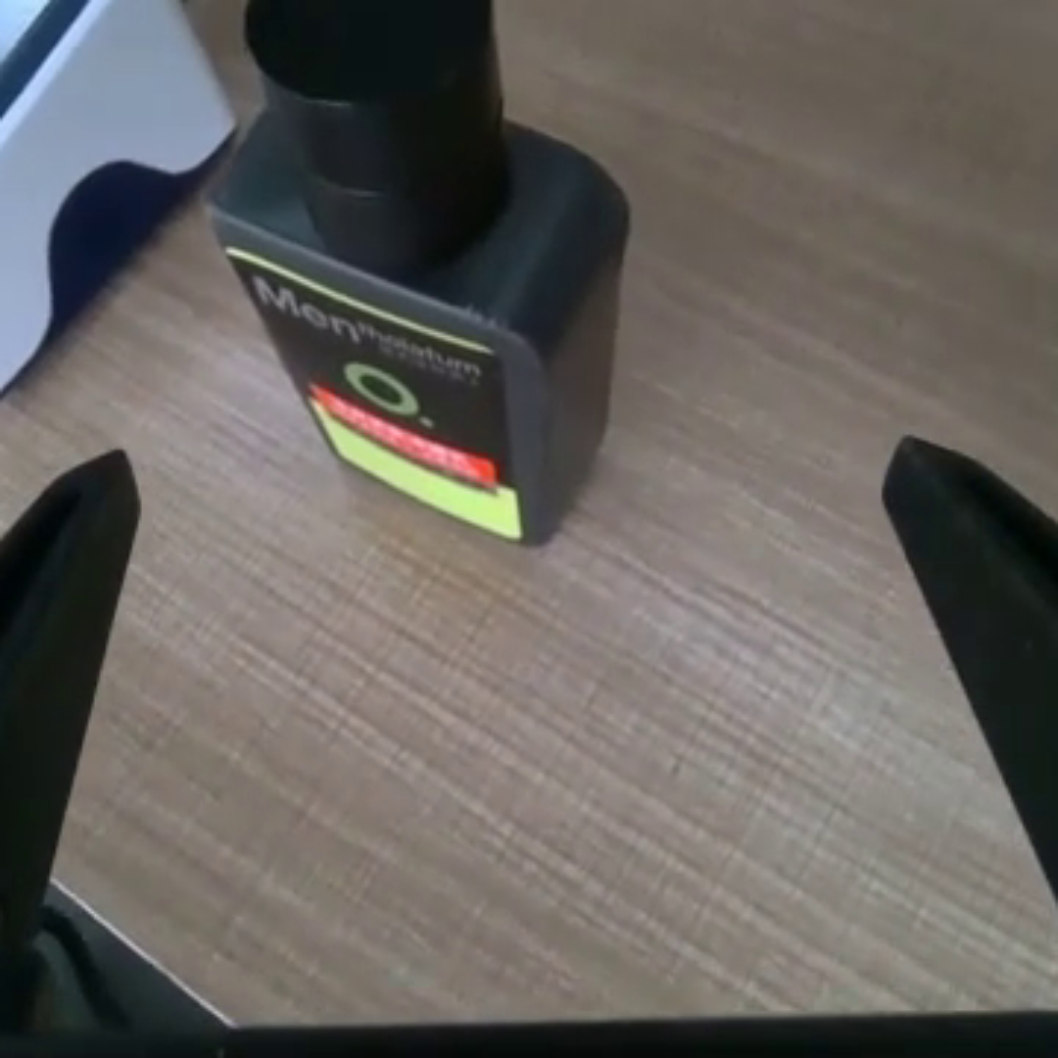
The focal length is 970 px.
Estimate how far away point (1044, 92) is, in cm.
25.4
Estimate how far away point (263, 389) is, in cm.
25.2
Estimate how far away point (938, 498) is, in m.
0.10
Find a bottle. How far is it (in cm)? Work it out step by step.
Position in the image: (421, 295)
Endpoints: (219, 236), (615, 285)
Size in pixels = √((615 - 219)² + (285 - 236)²) = 399 px
Actual size ≈ 6.2 cm
Depth = focal length · actual size / size in pixels = 970 · 6.2 / 399 = 15.1 cm
